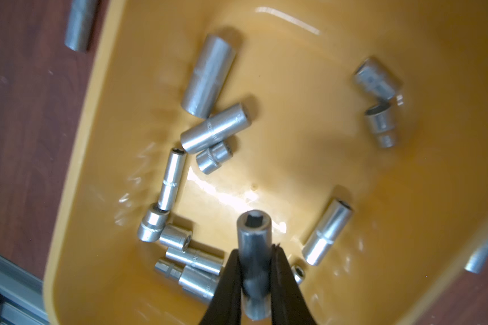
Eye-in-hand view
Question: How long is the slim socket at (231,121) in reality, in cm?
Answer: A ruler laid along the slim socket at (231,121) would read about 4.8cm.

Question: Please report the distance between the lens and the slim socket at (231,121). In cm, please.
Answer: Relative to the camera, the slim socket at (231,121) sits at a depth of 12.1cm.

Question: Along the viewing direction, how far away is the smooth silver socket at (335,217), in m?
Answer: The estimated depth of the smooth silver socket at (335,217) from the camera is 0.128m.

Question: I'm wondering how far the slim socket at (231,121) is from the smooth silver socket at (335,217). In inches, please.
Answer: Straight-line distance, the smooth silver socket at (335,217) to the slim socket at (231,121): 3.6in.

